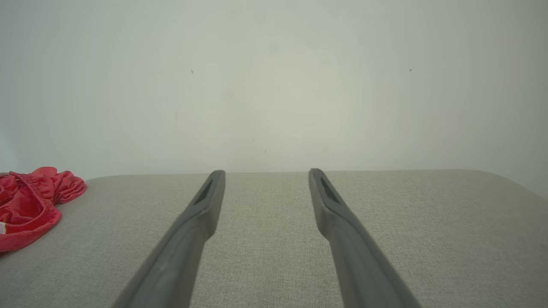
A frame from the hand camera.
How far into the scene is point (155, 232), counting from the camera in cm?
31.6 cm
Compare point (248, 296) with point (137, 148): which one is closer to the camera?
Point (248, 296)
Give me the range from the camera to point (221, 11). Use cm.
53.1 cm
